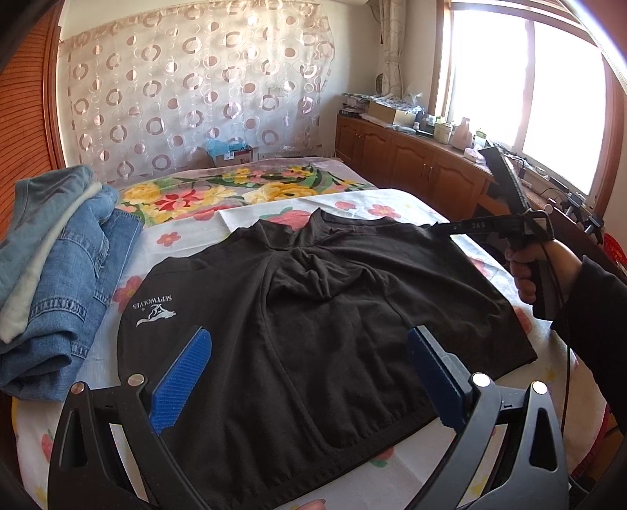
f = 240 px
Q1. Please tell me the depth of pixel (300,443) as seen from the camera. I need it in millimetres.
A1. 124 mm

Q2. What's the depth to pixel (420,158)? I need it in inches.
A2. 51.5 in

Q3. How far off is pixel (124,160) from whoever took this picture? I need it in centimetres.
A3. 134.4 cm

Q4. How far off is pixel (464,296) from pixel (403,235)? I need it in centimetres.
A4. 11.5 cm

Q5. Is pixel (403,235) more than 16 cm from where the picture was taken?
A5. yes

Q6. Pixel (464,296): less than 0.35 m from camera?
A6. yes

